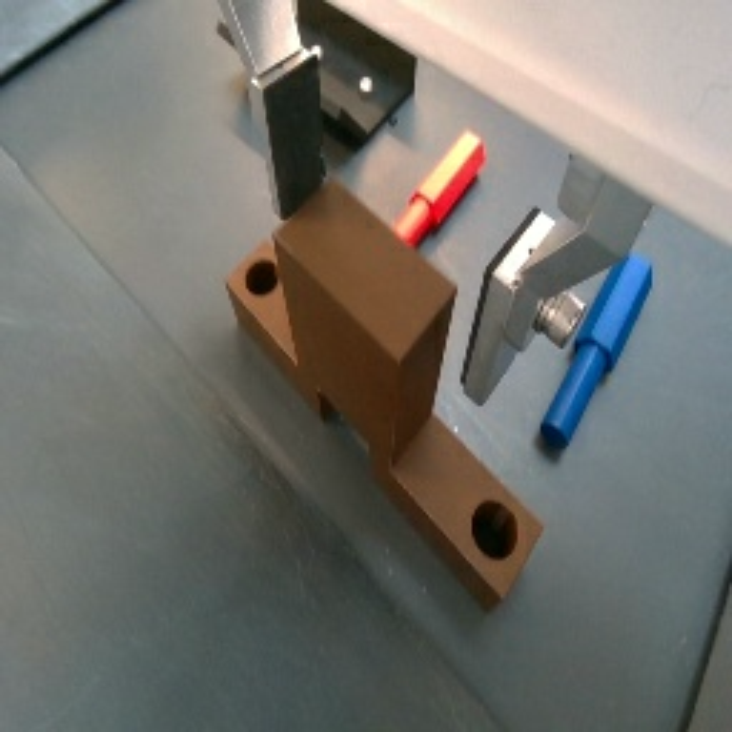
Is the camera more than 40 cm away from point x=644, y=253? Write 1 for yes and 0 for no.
0
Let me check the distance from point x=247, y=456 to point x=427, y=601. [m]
0.099
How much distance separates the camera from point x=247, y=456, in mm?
215
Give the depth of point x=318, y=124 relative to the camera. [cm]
15.5
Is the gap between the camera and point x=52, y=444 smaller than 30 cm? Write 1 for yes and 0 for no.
1
